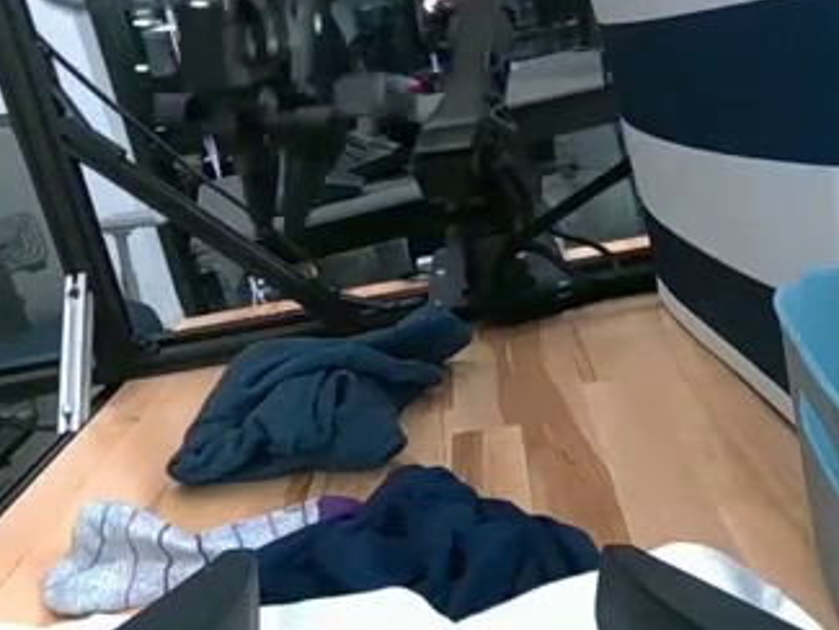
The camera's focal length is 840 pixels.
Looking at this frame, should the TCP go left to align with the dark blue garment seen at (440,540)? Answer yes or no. no
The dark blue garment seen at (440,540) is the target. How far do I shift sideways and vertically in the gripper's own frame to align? Aligning the claw with the dark blue garment seen at (440,540) in gripper coordinates takes 22 millimeters right and 98 millimeters down.
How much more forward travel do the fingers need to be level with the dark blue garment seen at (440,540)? The dark blue garment seen at (440,540) is 198 millimeters ahead.
